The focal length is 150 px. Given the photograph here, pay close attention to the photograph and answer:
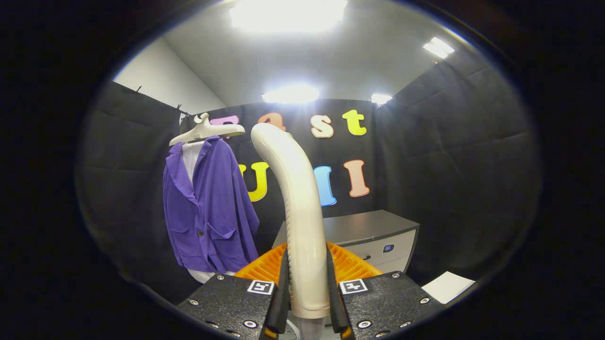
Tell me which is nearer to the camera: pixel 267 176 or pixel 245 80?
pixel 267 176

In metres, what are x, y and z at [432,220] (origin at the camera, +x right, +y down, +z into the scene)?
(0.679, 0.278, 0.601)

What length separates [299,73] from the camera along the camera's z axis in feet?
7.658

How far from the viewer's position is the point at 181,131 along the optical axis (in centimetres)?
104.9

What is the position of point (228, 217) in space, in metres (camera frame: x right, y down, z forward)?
(-0.252, 0.152, 0.435)

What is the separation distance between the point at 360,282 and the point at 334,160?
105.2 cm

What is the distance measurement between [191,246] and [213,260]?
125 millimetres

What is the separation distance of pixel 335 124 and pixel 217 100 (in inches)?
122.15

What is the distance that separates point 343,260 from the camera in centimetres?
9.7

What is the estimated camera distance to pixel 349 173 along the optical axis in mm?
1069

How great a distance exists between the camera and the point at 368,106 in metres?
1.204

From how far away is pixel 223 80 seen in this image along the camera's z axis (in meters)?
2.147

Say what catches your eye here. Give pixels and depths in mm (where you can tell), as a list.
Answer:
- low grey cabinet (373,236): 414 mm
- pale painted wall (160,84)
- light grey ceiling (368,56)

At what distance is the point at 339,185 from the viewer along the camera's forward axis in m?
1.045

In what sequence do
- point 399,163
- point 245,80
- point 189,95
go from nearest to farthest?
point 399,163 → point 189,95 → point 245,80

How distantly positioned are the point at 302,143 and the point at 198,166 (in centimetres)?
76.6

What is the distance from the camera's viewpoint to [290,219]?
12.0cm

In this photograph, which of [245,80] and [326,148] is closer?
[326,148]
